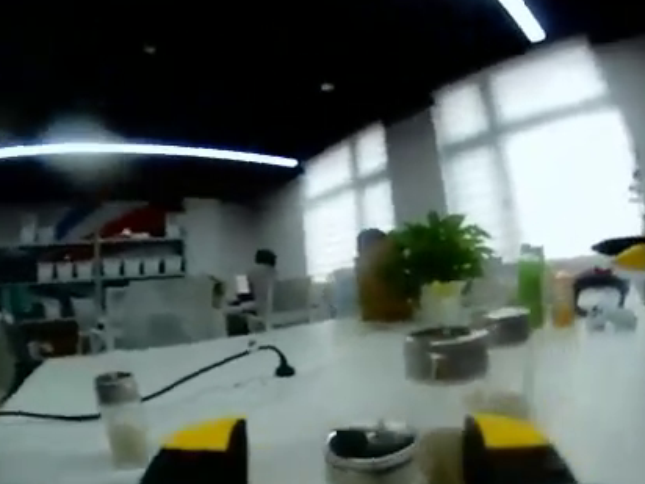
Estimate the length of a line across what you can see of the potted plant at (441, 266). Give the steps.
True size: about 28.3 cm
Edges: (394, 245), (469, 279)
Size in pixels = sqrt((469 - 394)^2 + (279 - 245)^2) = 82 px
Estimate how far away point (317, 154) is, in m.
4.34
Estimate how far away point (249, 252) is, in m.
5.50
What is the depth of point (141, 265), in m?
4.11
